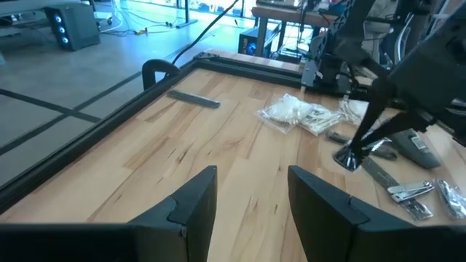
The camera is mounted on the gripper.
The real width of the white packet located at (282, 116) is roughly eight centimetres.
From the lens, the white packet located at (282, 116) is about forty-seven centimetres away.
